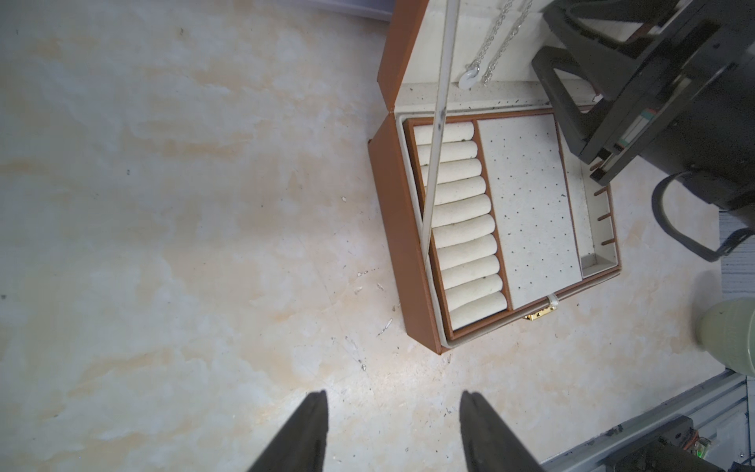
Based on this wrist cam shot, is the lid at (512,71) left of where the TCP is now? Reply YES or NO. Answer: NO
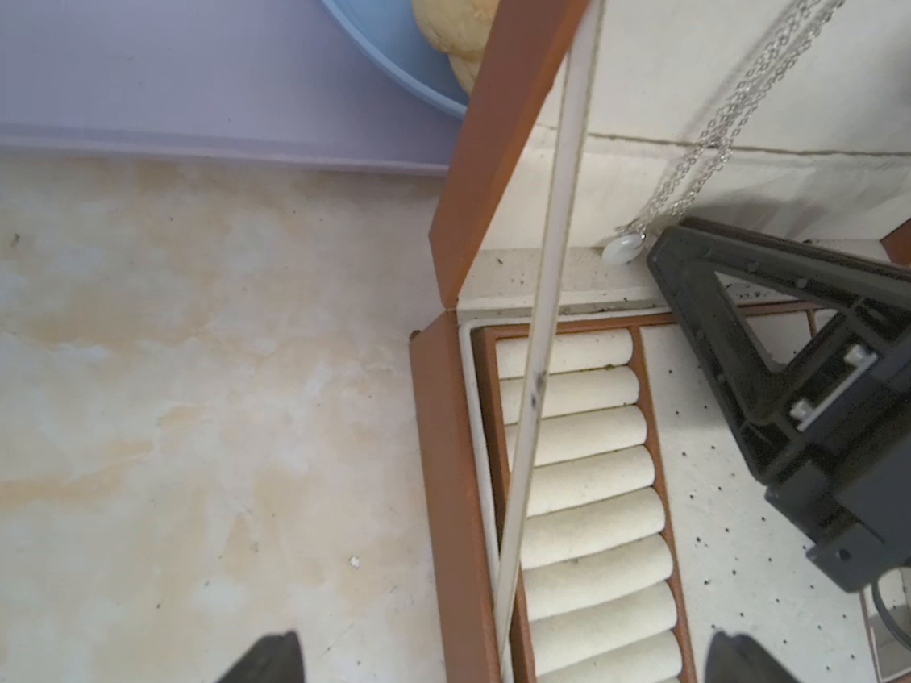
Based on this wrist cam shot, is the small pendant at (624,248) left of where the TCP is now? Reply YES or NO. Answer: NO
